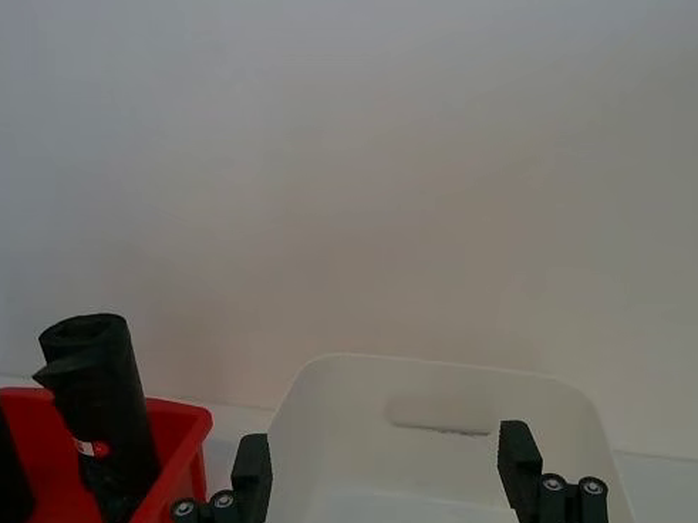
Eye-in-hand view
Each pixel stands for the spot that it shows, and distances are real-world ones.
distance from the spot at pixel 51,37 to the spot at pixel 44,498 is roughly 13.4 inches
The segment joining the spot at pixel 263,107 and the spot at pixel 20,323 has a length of 12.9 inches.
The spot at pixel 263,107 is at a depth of 16.0 inches.
